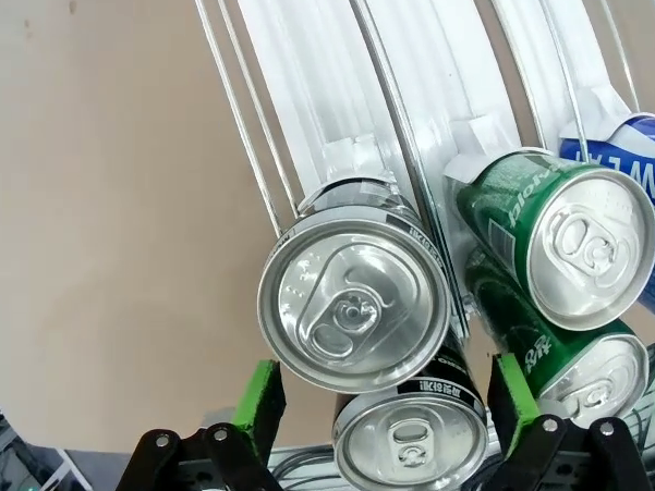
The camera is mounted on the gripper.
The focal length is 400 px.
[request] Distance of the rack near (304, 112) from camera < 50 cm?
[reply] Yes
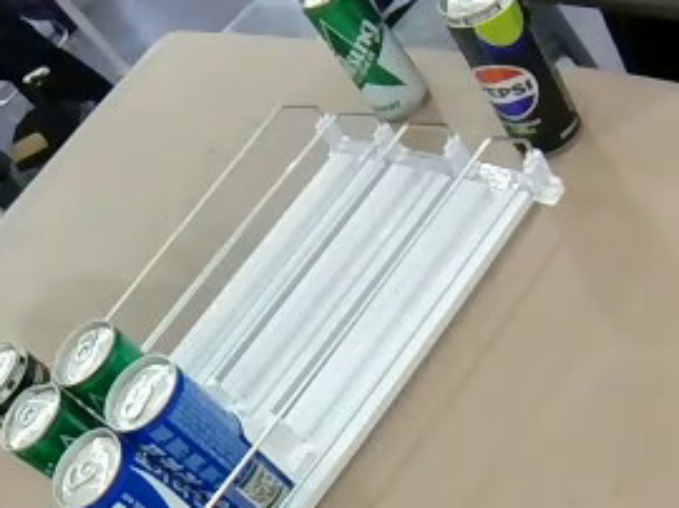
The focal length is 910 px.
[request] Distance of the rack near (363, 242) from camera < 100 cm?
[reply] Yes
